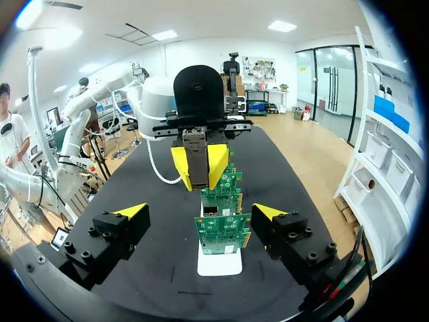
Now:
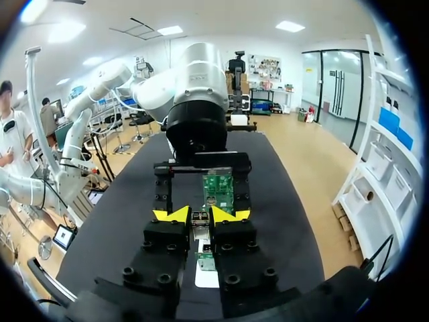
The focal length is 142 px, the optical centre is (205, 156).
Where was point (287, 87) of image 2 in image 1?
[282, 87]
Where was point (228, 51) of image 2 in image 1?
[222, 54]
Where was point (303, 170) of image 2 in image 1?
[302, 166]
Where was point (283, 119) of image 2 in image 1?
[280, 118]
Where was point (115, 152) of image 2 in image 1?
[114, 157]
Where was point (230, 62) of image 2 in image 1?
[224, 63]
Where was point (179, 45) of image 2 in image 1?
[173, 49]
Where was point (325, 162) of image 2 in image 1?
[323, 157]
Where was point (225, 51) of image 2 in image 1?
[219, 54]
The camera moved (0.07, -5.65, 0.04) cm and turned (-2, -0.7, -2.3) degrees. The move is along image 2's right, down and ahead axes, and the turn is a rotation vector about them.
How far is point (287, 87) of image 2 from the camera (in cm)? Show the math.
Match in image 1: (282, 87)
Lens distortion: too large to triangulate
Depth by eye: about 350.6 cm
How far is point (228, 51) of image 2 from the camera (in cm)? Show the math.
Match in image 1: (222, 54)
Lens distortion: too large to triangulate
Depth by eye: about 321.6 cm
